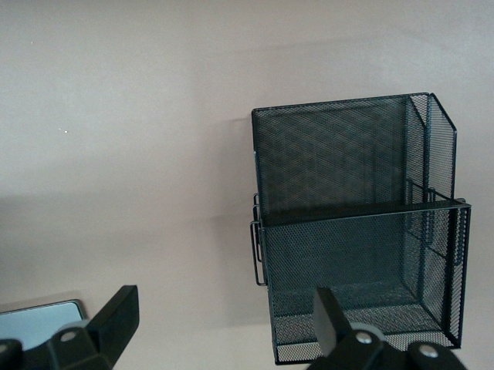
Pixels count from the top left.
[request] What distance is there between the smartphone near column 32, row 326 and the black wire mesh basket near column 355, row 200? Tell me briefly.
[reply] The distance is about 62.2 cm.
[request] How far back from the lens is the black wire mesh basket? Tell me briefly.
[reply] Approximately 49.4 cm.
